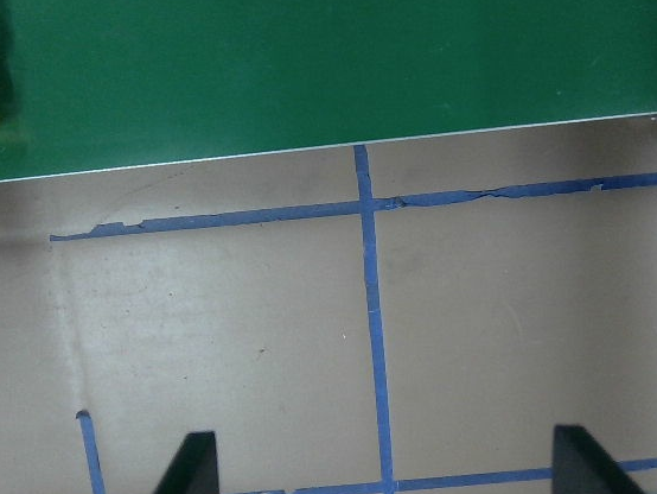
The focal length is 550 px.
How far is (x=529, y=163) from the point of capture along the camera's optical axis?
0.421 metres

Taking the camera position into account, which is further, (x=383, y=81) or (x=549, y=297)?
(x=549, y=297)

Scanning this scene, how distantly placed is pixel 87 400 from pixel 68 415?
22 millimetres

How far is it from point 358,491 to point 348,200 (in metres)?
0.251

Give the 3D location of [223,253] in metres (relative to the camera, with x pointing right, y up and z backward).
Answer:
(-0.083, -0.005, -0.440)

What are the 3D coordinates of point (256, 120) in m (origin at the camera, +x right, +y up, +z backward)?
(-0.045, 0.080, -0.349)

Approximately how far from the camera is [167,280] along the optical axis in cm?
44.5

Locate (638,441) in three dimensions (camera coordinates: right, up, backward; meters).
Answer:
(0.262, -0.164, -0.461)

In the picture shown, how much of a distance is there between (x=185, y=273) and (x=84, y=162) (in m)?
0.123

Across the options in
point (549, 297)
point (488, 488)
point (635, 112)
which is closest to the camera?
point (635, 112)

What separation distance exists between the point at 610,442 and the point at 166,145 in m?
0.426

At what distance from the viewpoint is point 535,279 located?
1.437ft

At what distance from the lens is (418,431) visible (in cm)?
46.4

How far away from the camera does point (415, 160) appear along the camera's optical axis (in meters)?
0.423

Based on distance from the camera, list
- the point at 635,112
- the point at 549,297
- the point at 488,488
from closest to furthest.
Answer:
1. the point at 635,112
2. the point at 549,297
3. the point at 488,488

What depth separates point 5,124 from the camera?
35.5 centimetres

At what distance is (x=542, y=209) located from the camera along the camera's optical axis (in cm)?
42.7

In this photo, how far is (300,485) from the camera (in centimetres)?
47.6

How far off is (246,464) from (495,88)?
359 millimetres

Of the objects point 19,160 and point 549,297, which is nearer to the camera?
point 19,160

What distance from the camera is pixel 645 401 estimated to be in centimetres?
45.5

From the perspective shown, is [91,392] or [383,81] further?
[91,392]
